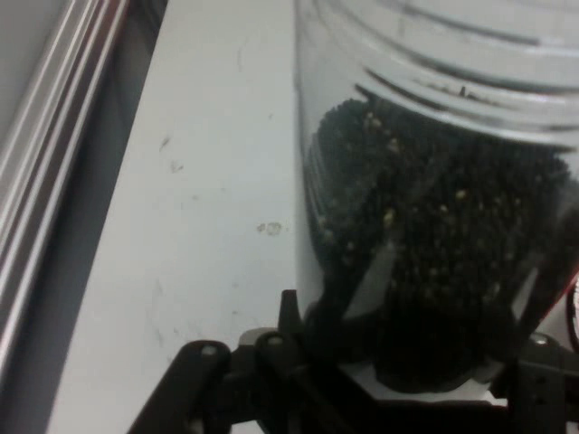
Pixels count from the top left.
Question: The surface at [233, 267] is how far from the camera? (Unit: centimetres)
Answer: Roughly 42.8 cm.

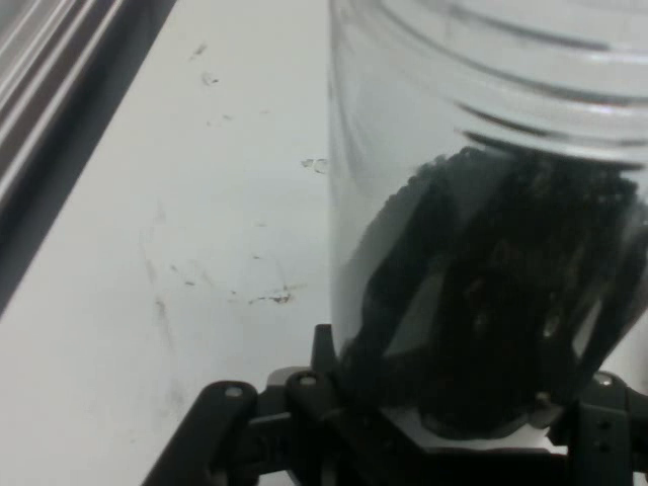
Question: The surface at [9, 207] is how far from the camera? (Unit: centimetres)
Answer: Roughly 51.6 cm.

